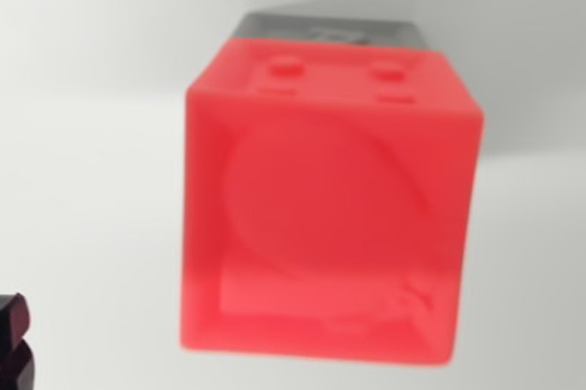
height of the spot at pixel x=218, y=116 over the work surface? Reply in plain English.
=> The spot at pixel x=218, y=116 is 0.109 m above the work surface.
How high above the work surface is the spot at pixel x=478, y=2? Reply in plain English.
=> Relative to the work surface, the height of the spot at pixel x=478, y=2 is 0.000 m.
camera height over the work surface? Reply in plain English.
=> The camera is 0.236 m above the work surface.
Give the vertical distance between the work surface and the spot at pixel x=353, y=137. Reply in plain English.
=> Relative to the work surface, the height of the spot at pixel x=353, y=137 is 0.108 m.
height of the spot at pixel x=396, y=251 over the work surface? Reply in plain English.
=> The spot at pixel x=396, y=251 is 0.109 m above the work surface.
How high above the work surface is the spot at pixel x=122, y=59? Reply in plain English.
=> Measured up from the work surface, the spot at pixel x=122, y=59 is at 0.000 m.
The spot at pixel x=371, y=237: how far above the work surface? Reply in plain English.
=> Measured up from the work surface, the spot at pixel x=371, y=237 is at 0.109 m.
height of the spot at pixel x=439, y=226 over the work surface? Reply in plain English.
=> Measured up from the work surface, the spot at pixel x=439, y=226 is at 0.109 m.
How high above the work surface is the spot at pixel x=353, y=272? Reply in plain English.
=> Relative to the work surface, the height of the spot at pixel x=353, y=272 is 0.109 m.
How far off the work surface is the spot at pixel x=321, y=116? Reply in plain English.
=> Measured up from the work surface, the spot at pixel x=321, y=116 is at 0.108 m.
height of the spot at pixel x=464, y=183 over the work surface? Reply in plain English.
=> Relative to the work surface, the height of the spot at pixel x=464, y=183 is 0.109 m.
